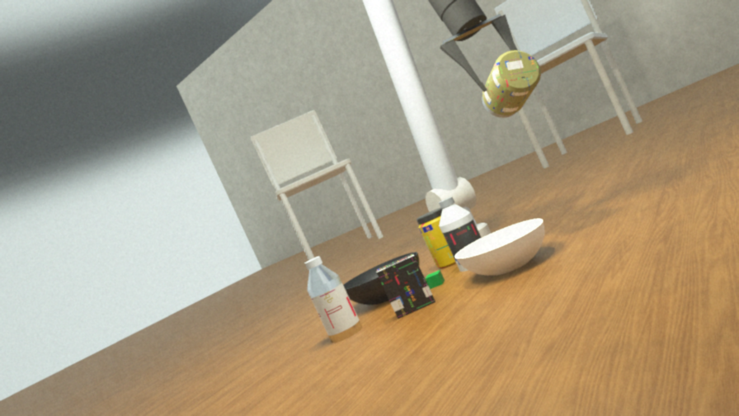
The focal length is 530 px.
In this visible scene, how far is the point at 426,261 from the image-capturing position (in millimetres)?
1378

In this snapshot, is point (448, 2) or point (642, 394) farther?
point (448, 2)

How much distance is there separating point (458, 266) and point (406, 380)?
1.564 ft

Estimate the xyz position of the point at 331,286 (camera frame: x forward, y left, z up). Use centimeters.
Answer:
(94.4, 6.9, -14.0)

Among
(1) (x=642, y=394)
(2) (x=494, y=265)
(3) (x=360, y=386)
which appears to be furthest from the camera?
(2) (x=494, y=265)

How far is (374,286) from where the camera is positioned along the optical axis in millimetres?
1054

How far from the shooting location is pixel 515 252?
2.754 feet

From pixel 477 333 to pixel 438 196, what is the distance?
645 millimetres

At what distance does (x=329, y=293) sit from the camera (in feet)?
3.087

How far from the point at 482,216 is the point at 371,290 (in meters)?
0.807

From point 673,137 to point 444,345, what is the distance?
4.090ft

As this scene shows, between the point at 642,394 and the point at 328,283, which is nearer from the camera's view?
the point at 642,394

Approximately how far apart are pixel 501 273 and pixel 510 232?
124mm

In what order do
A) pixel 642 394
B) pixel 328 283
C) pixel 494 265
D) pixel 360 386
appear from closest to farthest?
pixel 642 394
pixel 360 386
pixel 494 265
pixel 328 283

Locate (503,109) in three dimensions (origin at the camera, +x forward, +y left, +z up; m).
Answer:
(0.983, -0.250, 0.184)

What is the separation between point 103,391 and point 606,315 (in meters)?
1.756

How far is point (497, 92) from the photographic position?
0.945 m

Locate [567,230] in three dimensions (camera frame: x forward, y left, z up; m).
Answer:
(0.985, -0.371, -0.042)

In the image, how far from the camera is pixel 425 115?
1.259 m

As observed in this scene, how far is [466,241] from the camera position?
3.386ft

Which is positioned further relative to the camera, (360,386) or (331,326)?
(331,326)

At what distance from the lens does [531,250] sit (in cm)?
85.3

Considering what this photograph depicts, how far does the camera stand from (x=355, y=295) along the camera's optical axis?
1.082 m
